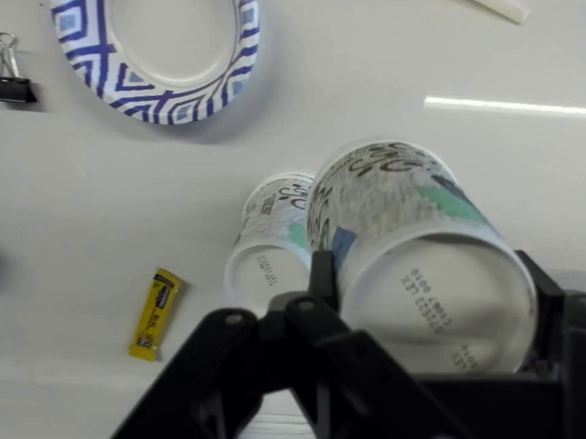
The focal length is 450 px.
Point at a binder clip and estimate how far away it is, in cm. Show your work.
Position in the image: (8, 89)
Edge pixels: (1, 32), (12, 102)
Apparent size = √((12 - 1)² + (102 - 32)²) = 71 px
Actual size ≈ 5.7 cm
Distance from the camera = focal length × actual size / apparent size = 450 × 5.7 / 71 = 36.1 cm
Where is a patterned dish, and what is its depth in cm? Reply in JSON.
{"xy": [159, 104], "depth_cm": 35.5}
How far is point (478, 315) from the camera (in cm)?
14.2
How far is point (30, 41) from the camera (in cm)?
36.9
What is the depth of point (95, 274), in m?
0.449
